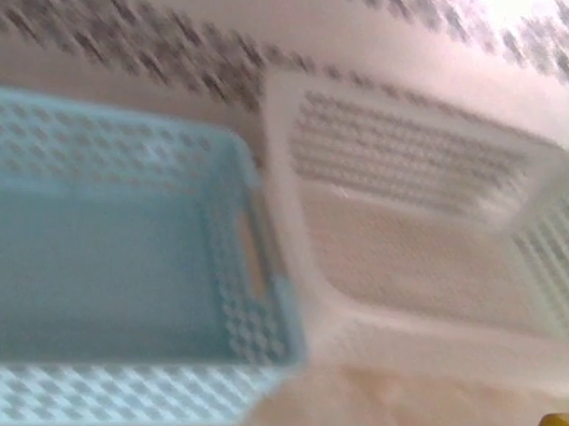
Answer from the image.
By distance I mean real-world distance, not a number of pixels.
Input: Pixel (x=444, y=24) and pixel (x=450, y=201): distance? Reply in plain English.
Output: Somewhere around 18.2 centimeters.
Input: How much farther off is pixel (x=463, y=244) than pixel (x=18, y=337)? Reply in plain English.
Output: Depth difference is 26.6 centimeters.
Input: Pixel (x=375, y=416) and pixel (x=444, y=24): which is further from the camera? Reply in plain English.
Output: The farther one is pixel (x=444, y=24).
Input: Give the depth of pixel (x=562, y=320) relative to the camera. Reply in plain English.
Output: Maybe 53.5 centimeters.
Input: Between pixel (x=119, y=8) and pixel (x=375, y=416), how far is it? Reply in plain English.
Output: About 39.1 centimeters, straight-line.
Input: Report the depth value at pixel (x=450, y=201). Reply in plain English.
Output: Close to 61.5 centimeters.
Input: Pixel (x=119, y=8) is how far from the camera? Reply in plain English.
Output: Pixel (x=119, y=8) sits about 49.4 centimeters away.
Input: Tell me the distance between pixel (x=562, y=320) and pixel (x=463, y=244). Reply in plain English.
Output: It comes to 11.6 centimeters.
